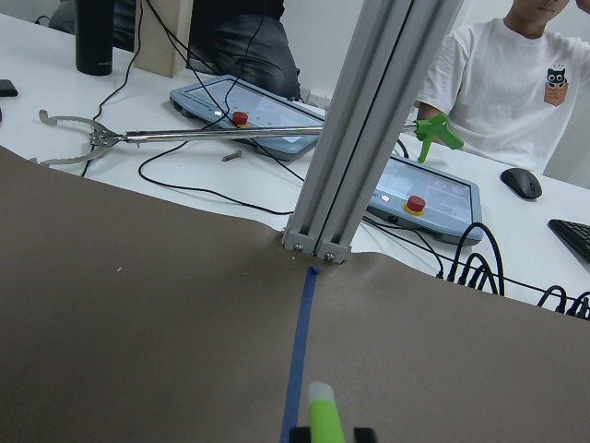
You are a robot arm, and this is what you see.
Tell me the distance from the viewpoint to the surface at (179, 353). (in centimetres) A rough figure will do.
approximately 31 centimetres
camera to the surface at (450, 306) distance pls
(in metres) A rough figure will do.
approximately 0.43 metres
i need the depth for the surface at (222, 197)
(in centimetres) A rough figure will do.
approximately 66 centimetres
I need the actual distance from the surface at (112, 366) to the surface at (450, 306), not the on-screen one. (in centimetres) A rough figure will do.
approximately 31 centimetres
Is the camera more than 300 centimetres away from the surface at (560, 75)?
nope
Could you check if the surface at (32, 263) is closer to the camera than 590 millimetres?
yep
